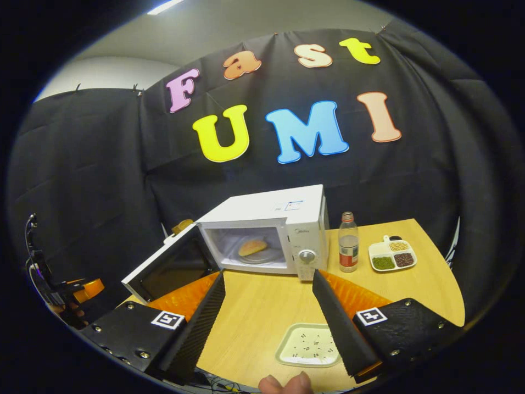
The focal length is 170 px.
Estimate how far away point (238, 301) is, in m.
0.45
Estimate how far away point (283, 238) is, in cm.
45.6
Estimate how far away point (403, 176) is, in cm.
58.3
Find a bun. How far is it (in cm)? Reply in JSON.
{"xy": [253, 247], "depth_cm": 66.0}
